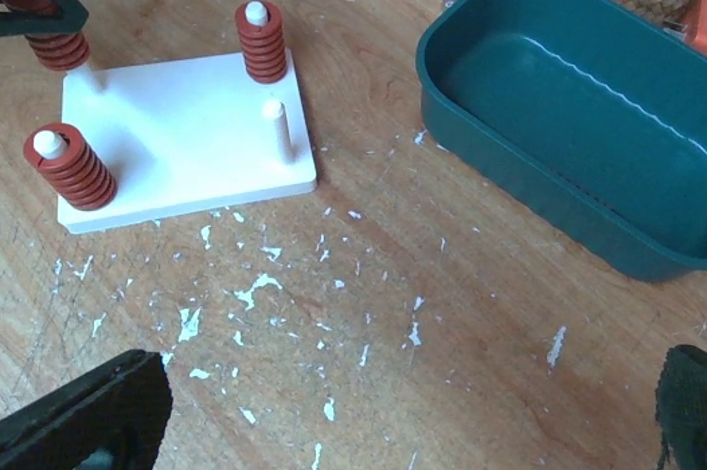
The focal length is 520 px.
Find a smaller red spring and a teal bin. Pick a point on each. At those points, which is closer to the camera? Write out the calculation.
Smaller red spring: pixel (82, 180), depth ≈ 29.6 cm
Teal bin: pixel (652, 155), depth ≈ 40.1 cm
Compare the depths: 29.6 < 40.1
Answer: smaller red spring
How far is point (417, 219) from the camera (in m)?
0.358
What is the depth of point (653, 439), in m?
0.306
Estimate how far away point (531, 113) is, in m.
0.408
